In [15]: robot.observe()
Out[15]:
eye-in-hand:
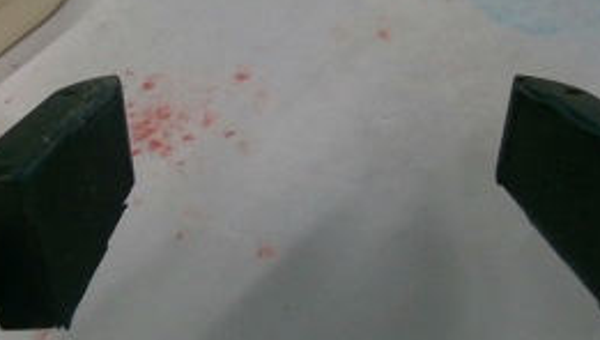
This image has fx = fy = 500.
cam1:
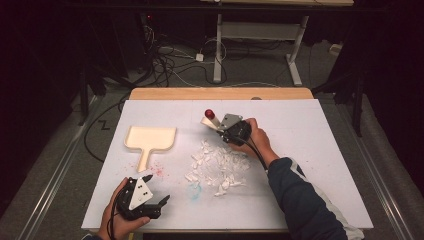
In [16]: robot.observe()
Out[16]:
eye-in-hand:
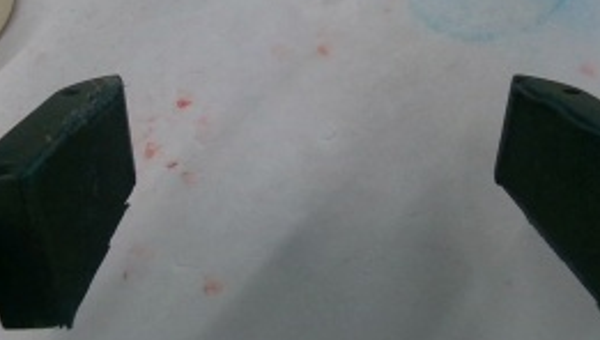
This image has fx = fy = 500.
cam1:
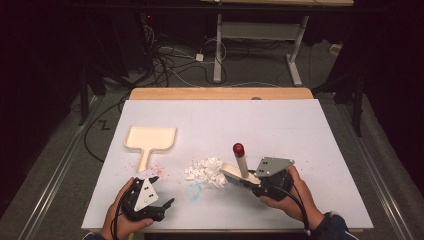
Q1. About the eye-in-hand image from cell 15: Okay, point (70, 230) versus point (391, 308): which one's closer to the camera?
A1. That would be point (70, 230).

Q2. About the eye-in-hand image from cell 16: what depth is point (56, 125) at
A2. It's about 7.9 cm away.

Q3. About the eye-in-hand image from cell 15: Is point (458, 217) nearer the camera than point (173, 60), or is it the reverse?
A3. Point (458, 217), it seems.

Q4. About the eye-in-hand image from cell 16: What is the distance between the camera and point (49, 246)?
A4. 7.1 cm from the camera.

